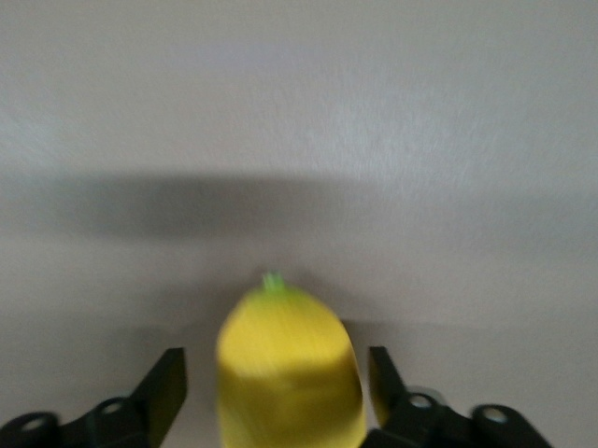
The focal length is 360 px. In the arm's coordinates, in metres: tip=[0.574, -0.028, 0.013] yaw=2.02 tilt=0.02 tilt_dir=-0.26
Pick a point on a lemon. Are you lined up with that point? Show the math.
Lemon: at (288, 372)
Spot straight below the gripper: (277, 356)
Offset right in the image ≈ 0.007 m
Offset up in the image ≈ 0.013 m, after correcting for the viewing angle (in raw pixels, the point is below the landing spot)
Image right, in the arm's axes = (cos(yaw), sin(yaw)) = (cos(2.02), sin(2.02)) = (-0.434, 0.901)
Image up, in the arm's axes = (-sin(yaw), cos(yaw)) = (-0.901, -0.434)
Move = offset right × image right + offset up × image up = 0.007 × (-0.434, 0.901) + 0.013 × (-0.901, -0.434) = (-0.015, 0.001) m
Goal = tip + move = (0.574, -0.028) + (-0.015, 0.001) = (0.559, -0.027) m
Distance to move = √((-0.015)² + 0.001²) = 0.015 m
Lined up (within 0.02 m)? 0.015 < 0.02, so yes
